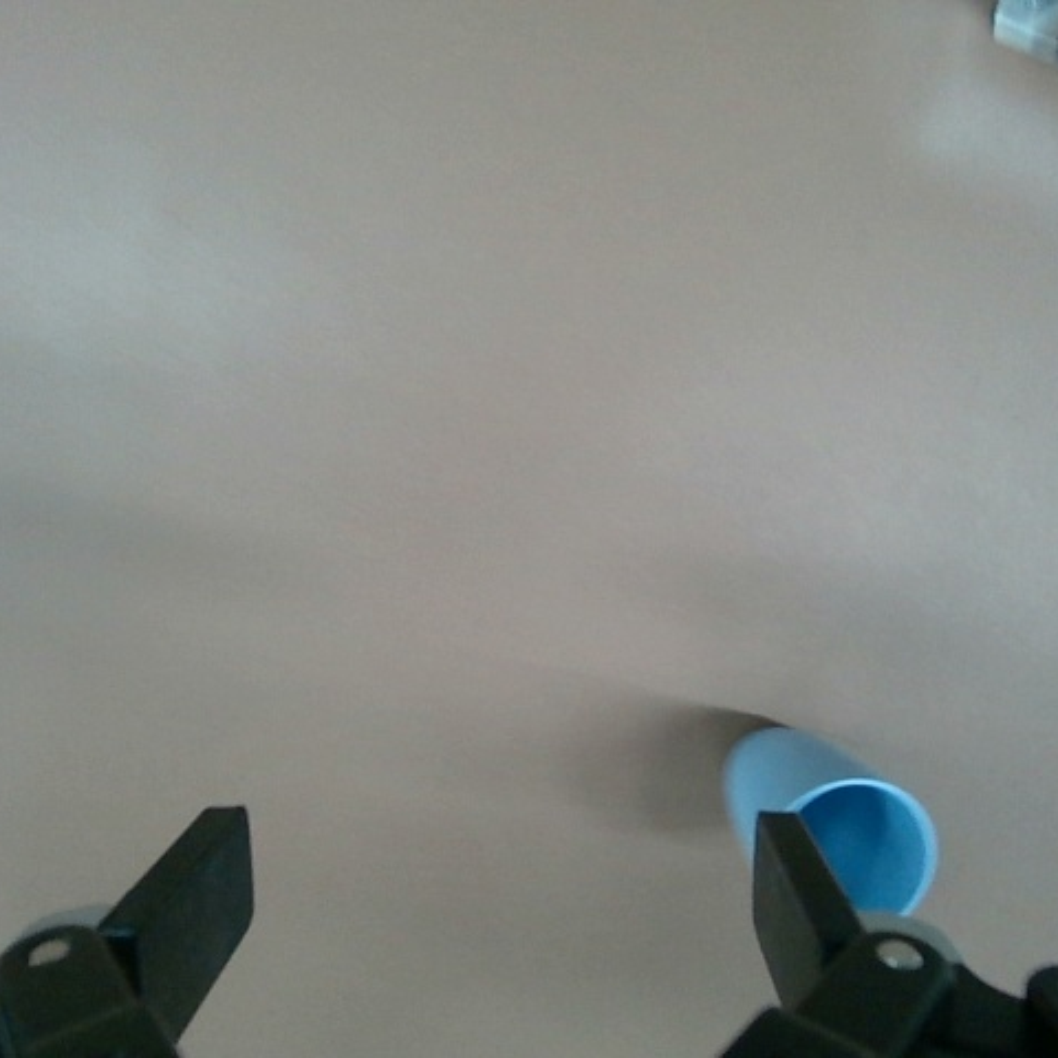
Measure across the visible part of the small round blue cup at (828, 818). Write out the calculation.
Real size ≈ 11.4 cm
Endpoints: (723, 771), (936, 867)
Size in pixels = √((936 - 723)² + (867 - 771)²) = 234 px
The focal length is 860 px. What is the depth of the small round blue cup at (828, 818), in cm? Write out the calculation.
Distance from the camera = focal length · real size / size in pixels = 860 · 11.4 / 234 = 41.9 cm
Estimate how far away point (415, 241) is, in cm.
42.1
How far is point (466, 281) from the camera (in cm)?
42.5
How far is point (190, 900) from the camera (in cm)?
12.8
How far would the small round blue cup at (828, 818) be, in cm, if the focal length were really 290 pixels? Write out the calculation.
Distance from the camera = focal length · real size / size in pixels = 290 · 11.4 / 234 = 14.1 cm
